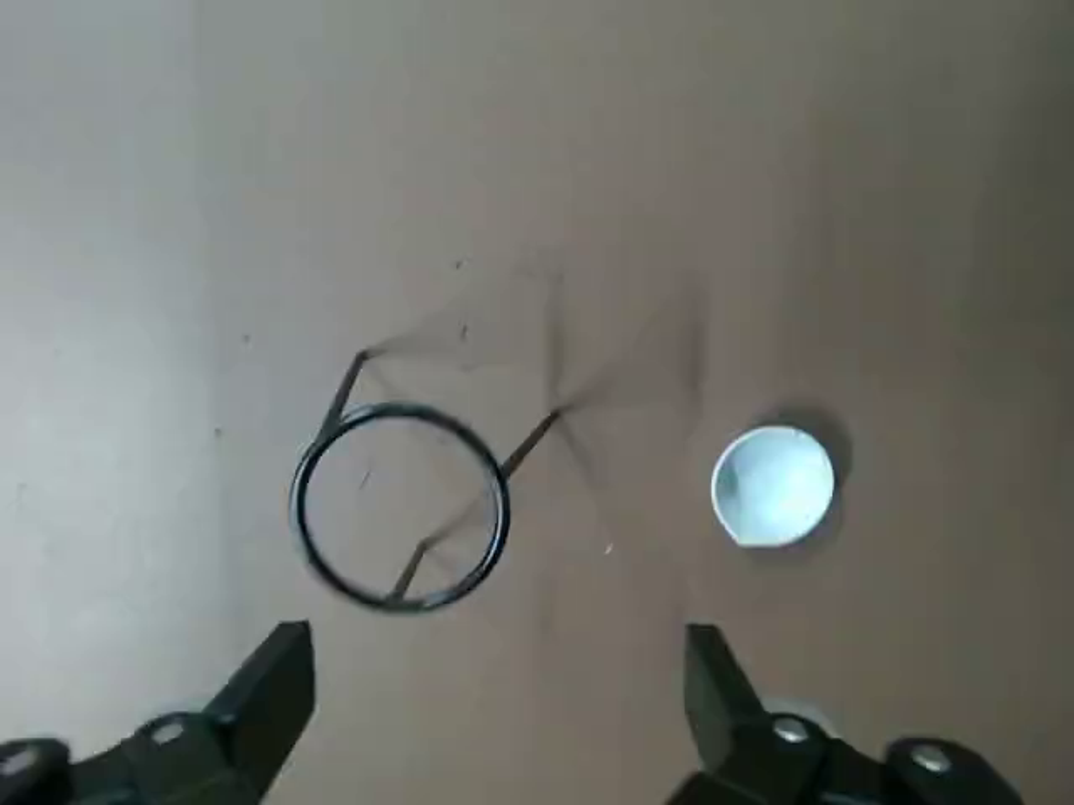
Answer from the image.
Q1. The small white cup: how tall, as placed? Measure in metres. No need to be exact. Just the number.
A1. 0.02

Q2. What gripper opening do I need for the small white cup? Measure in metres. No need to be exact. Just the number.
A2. 0.07

